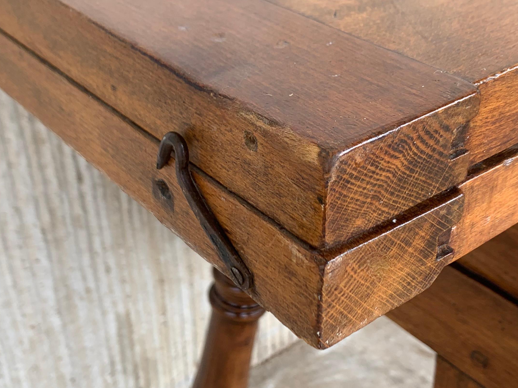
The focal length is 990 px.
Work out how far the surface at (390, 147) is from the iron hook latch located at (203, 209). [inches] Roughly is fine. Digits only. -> 4
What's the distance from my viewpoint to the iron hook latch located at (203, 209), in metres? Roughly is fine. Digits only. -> 0.49
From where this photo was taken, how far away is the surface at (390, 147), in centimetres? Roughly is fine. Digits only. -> 43
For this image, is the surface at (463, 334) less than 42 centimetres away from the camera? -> no
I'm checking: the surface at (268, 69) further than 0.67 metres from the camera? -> no
